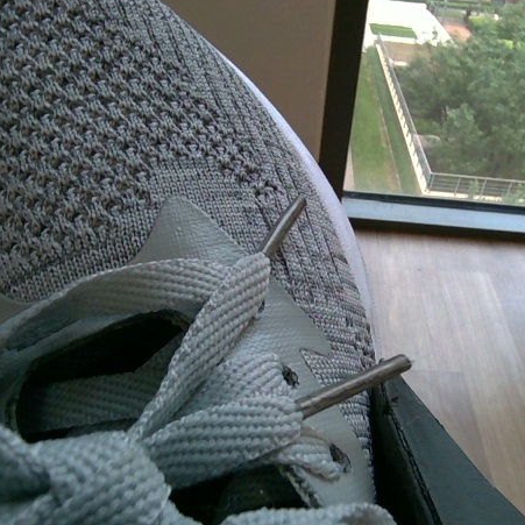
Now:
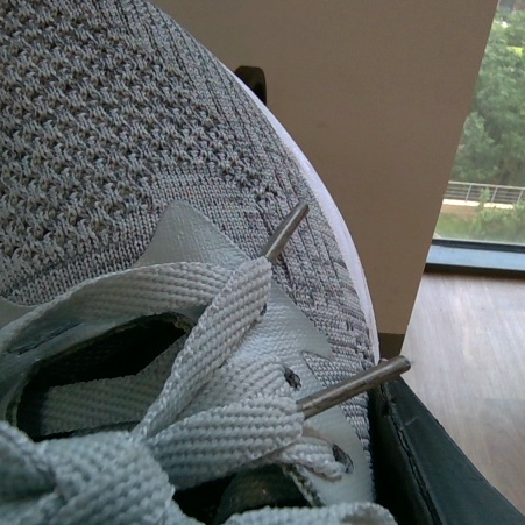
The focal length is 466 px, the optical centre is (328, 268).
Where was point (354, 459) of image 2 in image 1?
on the gripper
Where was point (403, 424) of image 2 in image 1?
on the gripper
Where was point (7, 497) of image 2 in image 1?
on the gripper
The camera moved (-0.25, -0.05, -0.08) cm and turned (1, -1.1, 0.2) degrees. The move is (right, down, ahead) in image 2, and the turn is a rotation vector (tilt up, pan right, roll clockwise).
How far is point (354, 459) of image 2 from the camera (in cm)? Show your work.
In image 1: it moves with the camera, so can't triangulate
Estimated depth: about 7.2 cm
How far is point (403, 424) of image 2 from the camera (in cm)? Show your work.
In image 1: it moves with the camera, so can't triangulate
Estimated depth: about 7.5 cm
